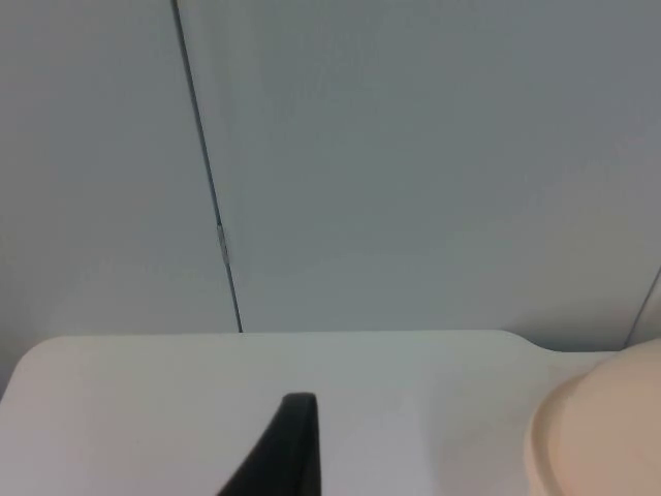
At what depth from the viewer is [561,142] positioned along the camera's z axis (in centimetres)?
49.0

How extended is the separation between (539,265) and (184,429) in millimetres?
353

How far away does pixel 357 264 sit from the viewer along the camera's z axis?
580 millimetres

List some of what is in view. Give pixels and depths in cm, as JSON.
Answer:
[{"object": "grey partition wall", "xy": [413, 154], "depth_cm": 49.7}, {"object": "box", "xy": [599, 434], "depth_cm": 35.9}]

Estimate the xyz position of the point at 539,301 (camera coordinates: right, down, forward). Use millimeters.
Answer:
(198, 40, 616)

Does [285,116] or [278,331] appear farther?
[278,331]

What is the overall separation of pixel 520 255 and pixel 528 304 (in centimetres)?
6.8

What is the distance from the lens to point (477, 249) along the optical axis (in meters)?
0.569

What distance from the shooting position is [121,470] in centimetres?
53.6

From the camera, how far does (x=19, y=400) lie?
1.936ft

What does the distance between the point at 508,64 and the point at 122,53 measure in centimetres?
26.6

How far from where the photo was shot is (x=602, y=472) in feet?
1.157

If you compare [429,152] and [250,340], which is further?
[250,340]

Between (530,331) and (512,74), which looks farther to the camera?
(530,331)

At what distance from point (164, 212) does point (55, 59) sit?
146 mm

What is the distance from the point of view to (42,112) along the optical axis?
467mm

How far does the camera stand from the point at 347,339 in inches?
25.25

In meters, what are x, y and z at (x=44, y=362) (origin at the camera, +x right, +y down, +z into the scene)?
(-0.283, 0.100, 0.624)
